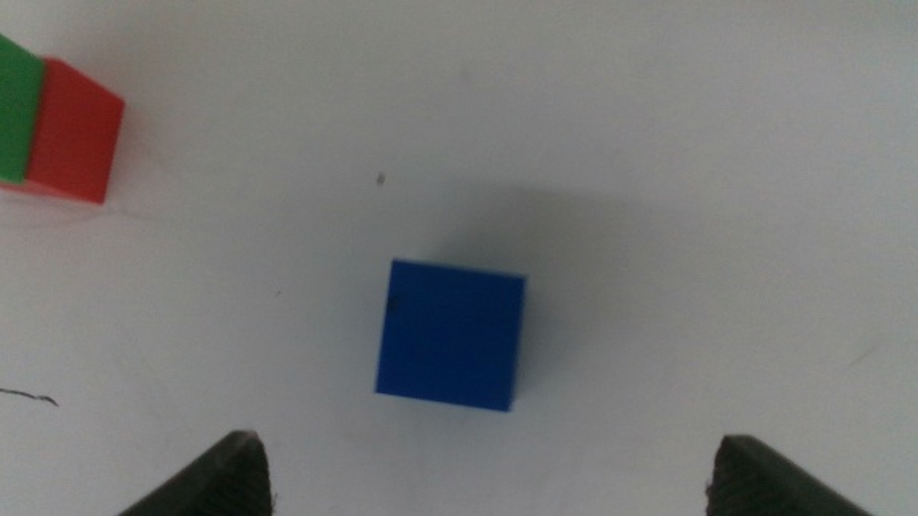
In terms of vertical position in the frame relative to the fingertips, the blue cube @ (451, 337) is further up.
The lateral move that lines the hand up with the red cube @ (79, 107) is 16 centimetres left.
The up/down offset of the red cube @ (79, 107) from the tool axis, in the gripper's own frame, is 4 centimetres up.
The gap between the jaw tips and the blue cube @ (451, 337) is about 14 centimetres.
